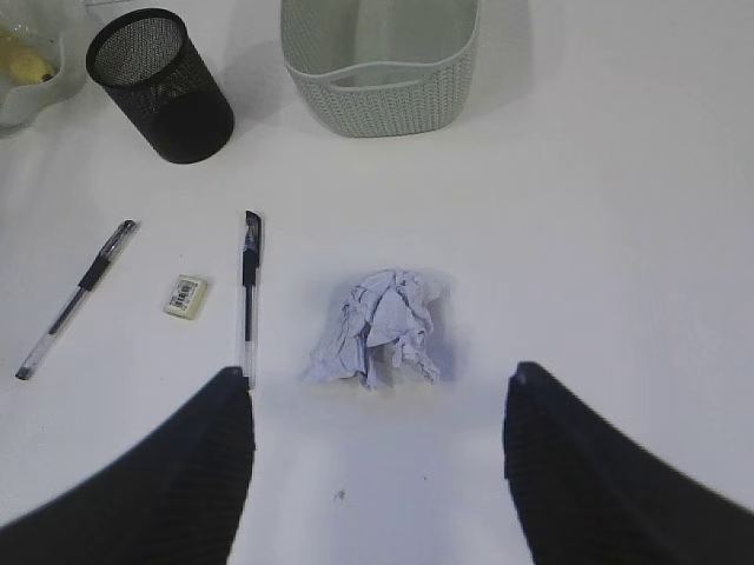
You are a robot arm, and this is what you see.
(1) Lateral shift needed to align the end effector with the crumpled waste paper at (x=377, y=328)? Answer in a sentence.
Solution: The sideways correction needed to align the end effector with the crumpled waste paper at (x=377, y=328) is 0.006 metres right.
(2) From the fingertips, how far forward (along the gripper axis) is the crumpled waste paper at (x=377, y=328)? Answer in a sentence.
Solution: Only counting the approach direction, the crumpled waste paper at (x=377, y=328) is forward of the fingertip plane by 0.234 metres.
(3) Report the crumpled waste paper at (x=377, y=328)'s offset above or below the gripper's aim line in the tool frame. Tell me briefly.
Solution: Shift 0.129 metres down.
